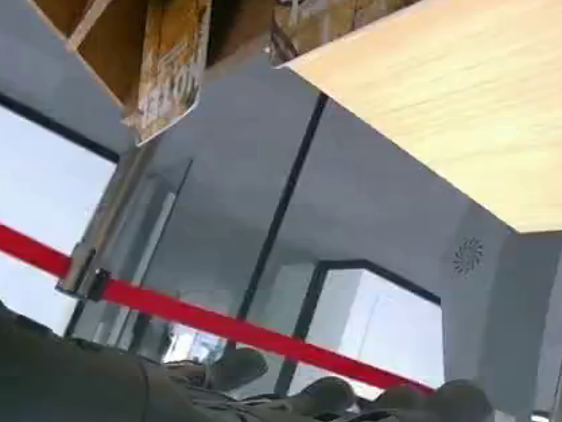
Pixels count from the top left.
* **line length the surface at (0,161) to the surface at (425,309):** 257 cm.
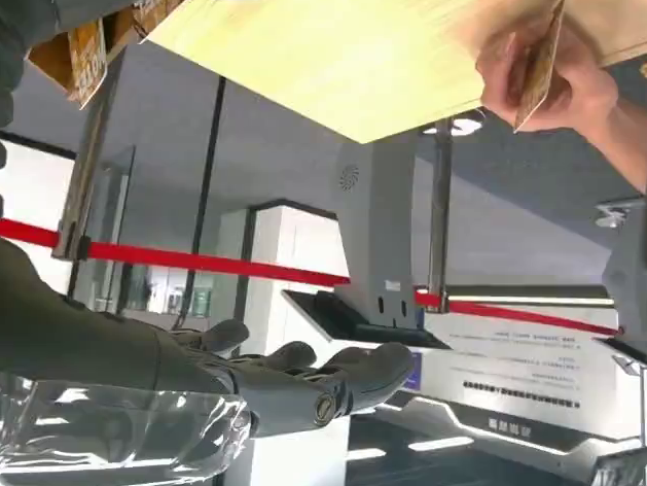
* **line length the surface at (46,185) to the surface at (369,288):** 247 cm.
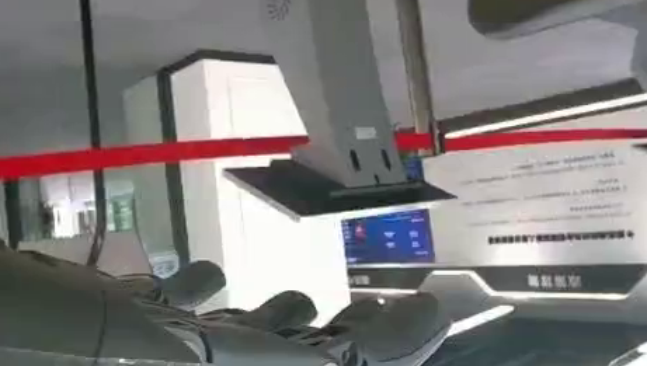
* **line length the surface at (612,211) to the surface at (560,0):** 780 cm.
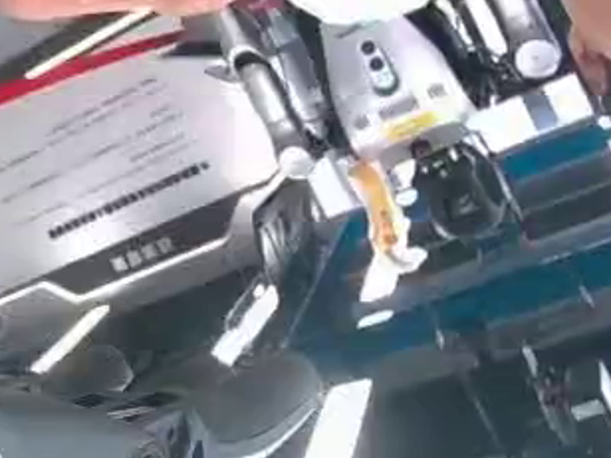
* **line length the surface at (443,98) to the surface at (600,433):** 88 cm.
